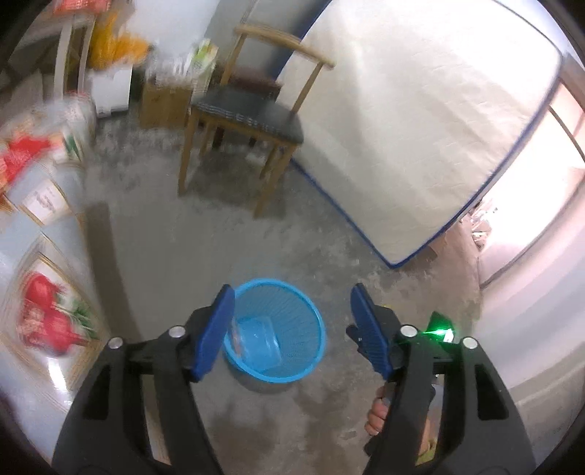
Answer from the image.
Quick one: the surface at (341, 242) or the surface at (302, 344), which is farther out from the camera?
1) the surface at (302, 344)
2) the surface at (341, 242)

2)

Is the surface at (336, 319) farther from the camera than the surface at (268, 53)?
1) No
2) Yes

1)

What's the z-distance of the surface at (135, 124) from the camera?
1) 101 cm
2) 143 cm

1)

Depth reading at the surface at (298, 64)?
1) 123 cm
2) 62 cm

1)

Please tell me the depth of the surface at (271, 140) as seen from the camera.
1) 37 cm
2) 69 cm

2)

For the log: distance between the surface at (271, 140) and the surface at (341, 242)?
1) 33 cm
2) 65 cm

2)

